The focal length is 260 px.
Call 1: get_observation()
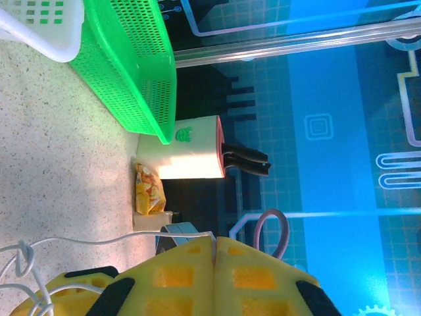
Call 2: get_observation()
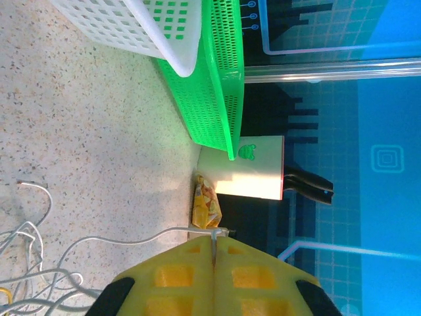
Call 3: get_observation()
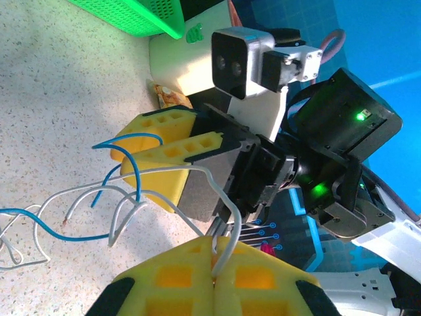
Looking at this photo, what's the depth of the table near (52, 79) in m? Close to 0.329 meters.
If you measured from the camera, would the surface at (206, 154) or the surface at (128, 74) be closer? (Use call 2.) It's the surface at (128, 74).
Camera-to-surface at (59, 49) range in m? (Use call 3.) I'd say 0.352 meters.
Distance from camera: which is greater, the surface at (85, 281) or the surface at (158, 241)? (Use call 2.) the surface at (158, 241)
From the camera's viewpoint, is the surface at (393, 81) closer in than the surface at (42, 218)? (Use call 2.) No
